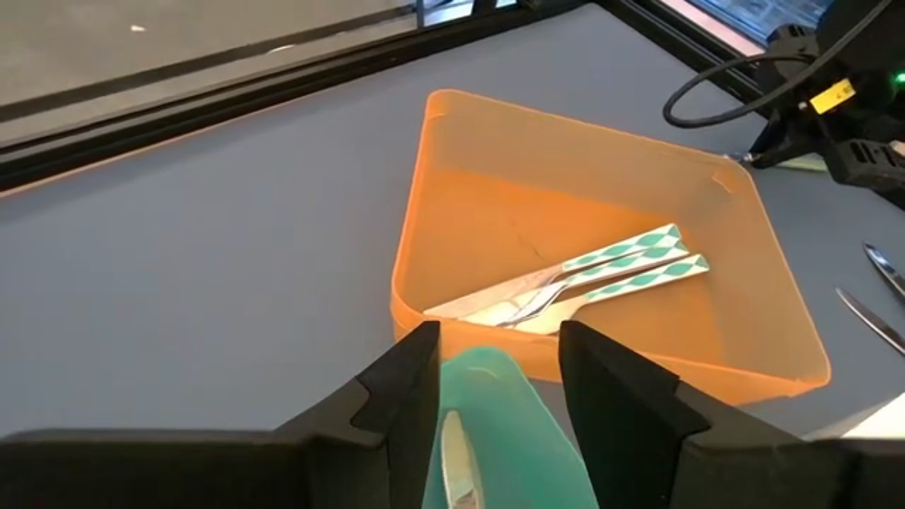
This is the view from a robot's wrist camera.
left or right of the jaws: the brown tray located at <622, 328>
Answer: right
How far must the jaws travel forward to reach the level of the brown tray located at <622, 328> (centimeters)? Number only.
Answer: 19.1
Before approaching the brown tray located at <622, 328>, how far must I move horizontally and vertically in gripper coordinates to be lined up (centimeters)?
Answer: right by 10.7; down by 10.1
